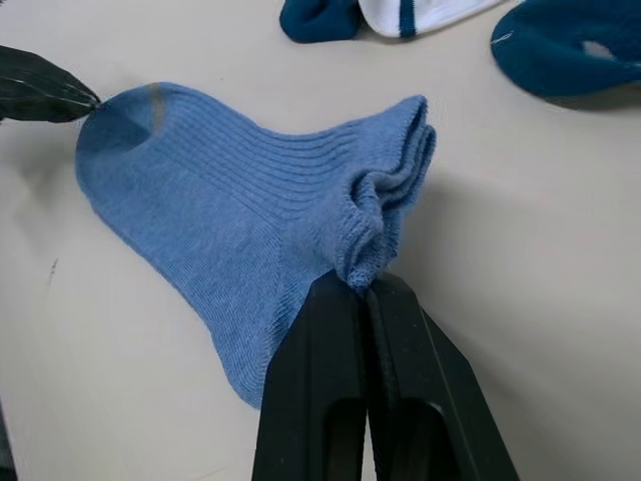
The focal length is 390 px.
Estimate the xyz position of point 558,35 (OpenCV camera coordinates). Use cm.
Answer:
(9.8, -8.3, 15.7)

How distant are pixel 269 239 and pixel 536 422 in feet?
0.329

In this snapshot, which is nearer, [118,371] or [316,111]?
[118,371]

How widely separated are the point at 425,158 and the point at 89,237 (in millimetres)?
182

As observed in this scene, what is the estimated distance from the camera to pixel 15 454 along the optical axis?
0.504 feet

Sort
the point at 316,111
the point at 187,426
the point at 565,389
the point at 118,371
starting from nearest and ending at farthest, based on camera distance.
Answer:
the point at 565,389
the point at 187,426
the point at 118,371
the point at 316,111

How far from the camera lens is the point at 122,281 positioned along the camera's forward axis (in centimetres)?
18.2

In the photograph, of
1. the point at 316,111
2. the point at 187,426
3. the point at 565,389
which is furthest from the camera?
the point at 316,111

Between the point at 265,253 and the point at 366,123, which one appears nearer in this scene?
the point at 366,123

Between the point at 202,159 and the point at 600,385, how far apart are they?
0.172 m

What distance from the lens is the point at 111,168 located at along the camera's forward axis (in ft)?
0.679

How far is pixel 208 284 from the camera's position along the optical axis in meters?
0.150

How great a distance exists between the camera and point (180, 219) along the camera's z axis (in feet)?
0.572

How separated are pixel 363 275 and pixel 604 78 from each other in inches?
4.82

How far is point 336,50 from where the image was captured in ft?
0.699

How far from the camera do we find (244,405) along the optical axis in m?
0.128

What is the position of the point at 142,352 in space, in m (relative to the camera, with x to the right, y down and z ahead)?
(-0.071, 0.045, 0.156)

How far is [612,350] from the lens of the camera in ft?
0.344

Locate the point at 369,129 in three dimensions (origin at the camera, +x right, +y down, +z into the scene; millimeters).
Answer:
(15, -34, 119)

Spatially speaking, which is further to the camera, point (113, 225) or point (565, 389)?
point (113, 225)

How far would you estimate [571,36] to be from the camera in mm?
155

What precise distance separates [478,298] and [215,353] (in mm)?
92

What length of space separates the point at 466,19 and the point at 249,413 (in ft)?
0.658
